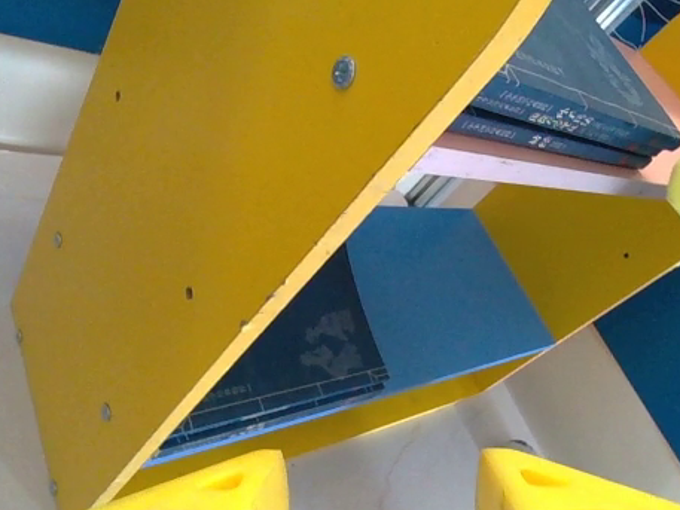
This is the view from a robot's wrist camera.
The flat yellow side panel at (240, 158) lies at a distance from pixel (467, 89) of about 10.7 centimetres.
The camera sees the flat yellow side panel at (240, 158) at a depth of 23.8 centimetres.
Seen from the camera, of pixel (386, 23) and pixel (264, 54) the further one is pixel (264, 54).
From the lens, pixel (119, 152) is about 32.5 centimetres away.
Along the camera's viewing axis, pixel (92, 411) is 36.9 centimetres out.
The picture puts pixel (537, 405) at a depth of 84.4 centimetres.
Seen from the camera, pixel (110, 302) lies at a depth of 34.3 centimetres.
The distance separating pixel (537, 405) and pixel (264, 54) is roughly 76.0 centimetres.
